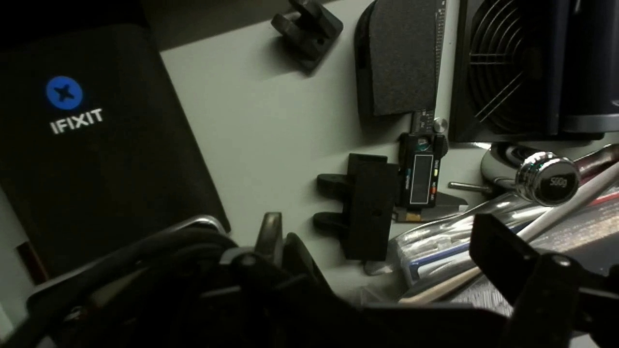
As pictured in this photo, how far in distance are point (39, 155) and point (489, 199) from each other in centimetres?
34.1

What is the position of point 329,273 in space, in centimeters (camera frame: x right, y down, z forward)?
(1.6, 8.5, 31.0)

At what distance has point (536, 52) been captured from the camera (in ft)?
0.870

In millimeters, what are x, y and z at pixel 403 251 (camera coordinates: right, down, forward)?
(76, 63, 293)

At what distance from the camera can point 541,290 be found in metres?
0.093

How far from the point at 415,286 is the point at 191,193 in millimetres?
182

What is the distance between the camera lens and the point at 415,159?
27.8 centimetres

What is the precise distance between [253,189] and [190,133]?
0.215ft

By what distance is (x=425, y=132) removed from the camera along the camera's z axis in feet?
0.912

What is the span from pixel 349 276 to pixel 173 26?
0.797 ft

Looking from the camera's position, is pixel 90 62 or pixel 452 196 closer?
pixel 90 62

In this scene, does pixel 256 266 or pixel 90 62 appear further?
pixel 90 62

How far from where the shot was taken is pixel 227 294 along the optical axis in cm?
11.2

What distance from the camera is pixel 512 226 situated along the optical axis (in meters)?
0.274

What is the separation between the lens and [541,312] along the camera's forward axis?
85 millimetres

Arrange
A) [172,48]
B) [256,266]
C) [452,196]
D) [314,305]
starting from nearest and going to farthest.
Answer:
1. [314,305]
2. [256,266]
3. [172,48]
4. [452,196]

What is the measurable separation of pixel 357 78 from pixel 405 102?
0.170 ft

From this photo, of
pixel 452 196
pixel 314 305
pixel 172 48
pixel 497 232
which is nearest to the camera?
pixel 314 305

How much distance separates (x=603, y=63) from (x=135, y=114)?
1.025ft

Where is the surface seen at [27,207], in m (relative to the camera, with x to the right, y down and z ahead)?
(-0.196, 0.022, 0.246)

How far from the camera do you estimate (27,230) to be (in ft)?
0.823

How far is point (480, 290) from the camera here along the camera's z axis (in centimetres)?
28.7

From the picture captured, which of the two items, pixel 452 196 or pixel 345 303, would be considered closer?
pixel 345 303
